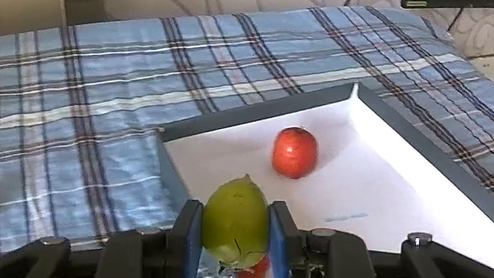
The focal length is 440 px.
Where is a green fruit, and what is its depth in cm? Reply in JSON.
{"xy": [235, 221], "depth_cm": 13.4}
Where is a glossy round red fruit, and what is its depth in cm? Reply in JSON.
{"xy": [294, 147], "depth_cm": 29.5}
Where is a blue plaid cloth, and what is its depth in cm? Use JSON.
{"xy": [43, 124], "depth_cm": 33.7}
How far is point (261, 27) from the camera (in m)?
0.481
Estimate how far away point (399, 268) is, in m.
0.089
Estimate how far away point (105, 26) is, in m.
0.428
